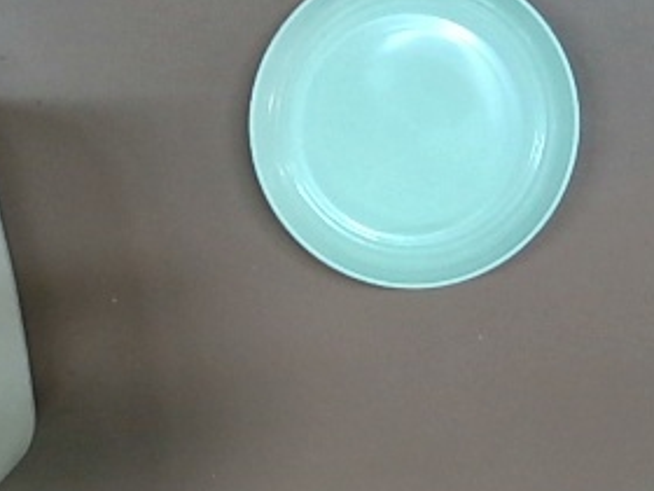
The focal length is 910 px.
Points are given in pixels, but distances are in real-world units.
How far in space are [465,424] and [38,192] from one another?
31.4 cm

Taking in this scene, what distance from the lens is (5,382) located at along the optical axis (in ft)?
1.768

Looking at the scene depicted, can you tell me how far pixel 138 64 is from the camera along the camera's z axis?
56.3cm

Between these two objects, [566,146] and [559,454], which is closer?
[566,146]

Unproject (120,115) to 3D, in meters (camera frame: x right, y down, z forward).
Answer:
(-0.130, -0.082, 0.569)

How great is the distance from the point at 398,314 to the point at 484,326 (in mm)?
56

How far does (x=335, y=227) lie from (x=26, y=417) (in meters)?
0.224

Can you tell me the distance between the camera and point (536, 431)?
0.599m

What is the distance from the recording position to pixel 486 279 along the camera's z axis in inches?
22.90

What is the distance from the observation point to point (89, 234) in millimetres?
583

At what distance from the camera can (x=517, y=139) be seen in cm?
55.4

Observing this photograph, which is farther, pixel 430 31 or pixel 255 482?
pixel 255 482

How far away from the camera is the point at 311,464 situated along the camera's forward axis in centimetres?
60.7

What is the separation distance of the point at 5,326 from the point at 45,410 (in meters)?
0.084

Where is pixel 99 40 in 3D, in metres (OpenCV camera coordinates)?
(-0.142, -0.128, 0.561)

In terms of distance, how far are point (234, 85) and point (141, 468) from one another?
260 millimetres

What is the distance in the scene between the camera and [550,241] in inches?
22.67

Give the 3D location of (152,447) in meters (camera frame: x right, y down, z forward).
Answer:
(-0.114, 0.132, 0.608)

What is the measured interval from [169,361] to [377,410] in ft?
0.456

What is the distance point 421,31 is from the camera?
54.5cm
